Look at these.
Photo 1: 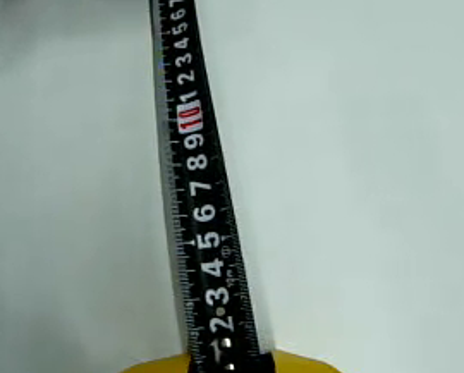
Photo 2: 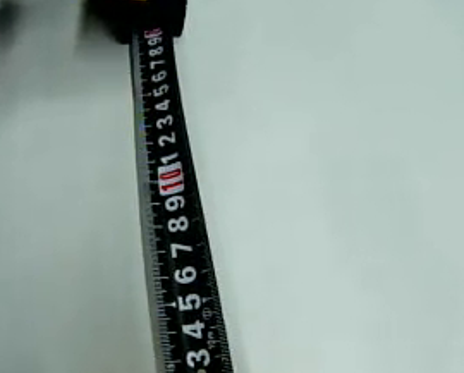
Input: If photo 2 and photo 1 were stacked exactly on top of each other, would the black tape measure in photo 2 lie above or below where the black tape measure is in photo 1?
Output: below
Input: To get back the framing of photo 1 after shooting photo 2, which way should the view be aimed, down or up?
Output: down
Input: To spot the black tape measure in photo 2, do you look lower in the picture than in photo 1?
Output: yes
